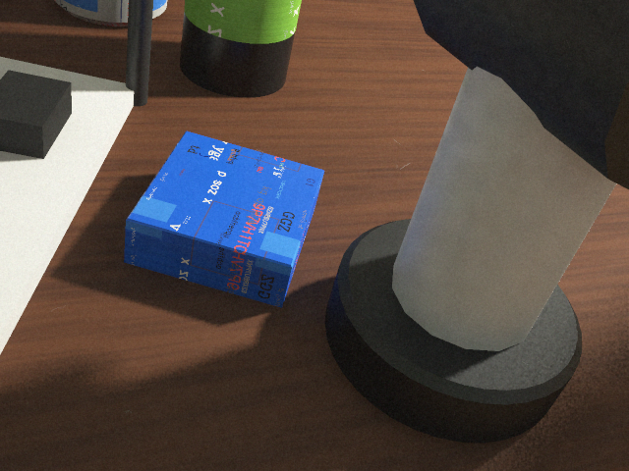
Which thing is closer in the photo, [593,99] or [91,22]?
[593,99]

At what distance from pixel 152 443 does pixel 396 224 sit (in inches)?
6.08

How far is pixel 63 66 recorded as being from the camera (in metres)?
0.47

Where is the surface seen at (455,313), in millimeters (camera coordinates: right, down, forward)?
(57, 31, 287)

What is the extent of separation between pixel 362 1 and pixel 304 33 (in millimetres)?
108

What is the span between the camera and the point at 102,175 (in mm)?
390

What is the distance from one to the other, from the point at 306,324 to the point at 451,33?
0.500 feet

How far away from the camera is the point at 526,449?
307mm

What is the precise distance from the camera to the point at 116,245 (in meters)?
0.35

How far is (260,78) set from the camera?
0.48 metres

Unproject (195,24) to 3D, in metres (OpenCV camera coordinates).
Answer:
(-0.077, -0.137, 0.460)

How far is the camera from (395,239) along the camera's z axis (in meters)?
0.34

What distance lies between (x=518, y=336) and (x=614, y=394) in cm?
8.0

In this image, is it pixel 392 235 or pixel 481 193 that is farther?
pixel 392 235

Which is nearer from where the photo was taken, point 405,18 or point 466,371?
point 466,371

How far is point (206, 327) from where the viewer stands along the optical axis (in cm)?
32.3

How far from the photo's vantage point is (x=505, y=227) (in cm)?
25.7
